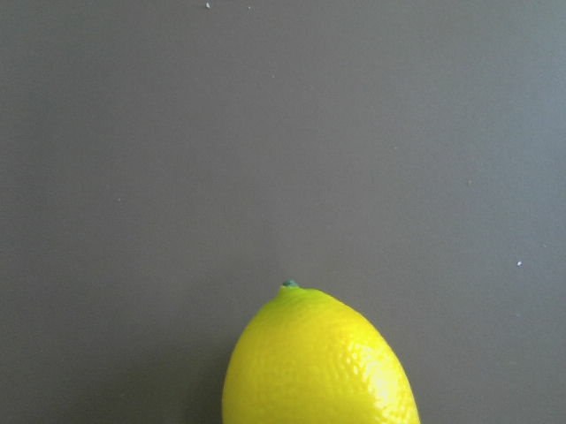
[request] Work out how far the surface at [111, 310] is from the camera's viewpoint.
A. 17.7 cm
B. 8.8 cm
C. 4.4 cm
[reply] A
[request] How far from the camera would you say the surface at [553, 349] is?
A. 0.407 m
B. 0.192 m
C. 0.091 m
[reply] B
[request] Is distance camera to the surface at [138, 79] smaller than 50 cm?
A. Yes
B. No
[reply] A
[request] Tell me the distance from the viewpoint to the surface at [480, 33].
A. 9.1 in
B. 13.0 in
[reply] A
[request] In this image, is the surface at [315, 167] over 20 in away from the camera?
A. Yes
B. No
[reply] B
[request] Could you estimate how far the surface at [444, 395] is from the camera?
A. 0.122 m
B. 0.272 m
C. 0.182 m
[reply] C
